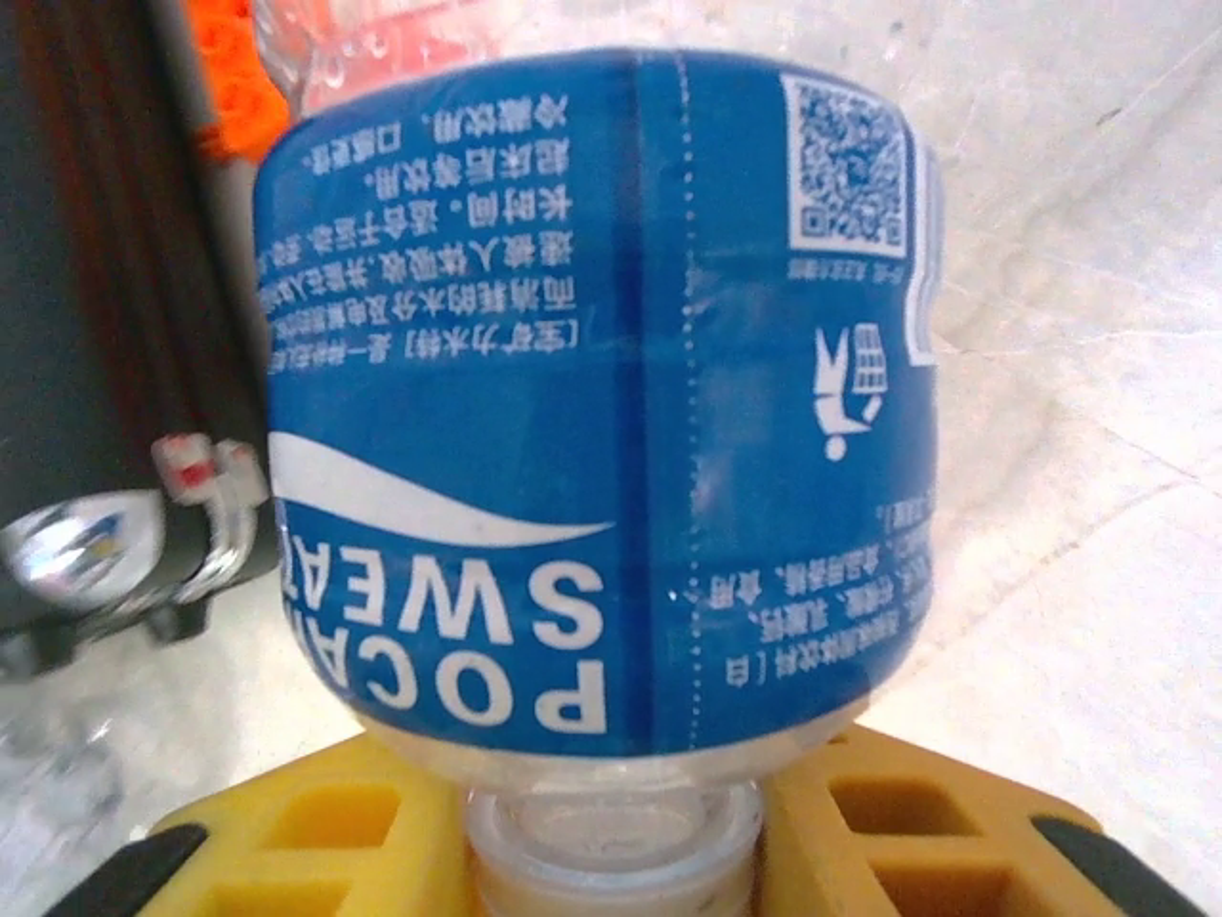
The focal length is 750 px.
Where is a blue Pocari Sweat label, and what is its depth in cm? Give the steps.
Pixel: (596, 300)
Edge pixels: (586, 54), (634, 756)
Size in pixels = sqrt((634 - 586)**2 + (756 - 54)**2) = 704 px
True size ~ 4.6 cm
Depth = focal length * true size / size in pixels = 750 * 4.6 / 704 = 4.9 cm
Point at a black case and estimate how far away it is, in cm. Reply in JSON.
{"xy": [128, 348], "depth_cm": 13.8}
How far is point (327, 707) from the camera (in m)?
0.180
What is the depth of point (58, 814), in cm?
15.3
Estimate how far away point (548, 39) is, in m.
0.054
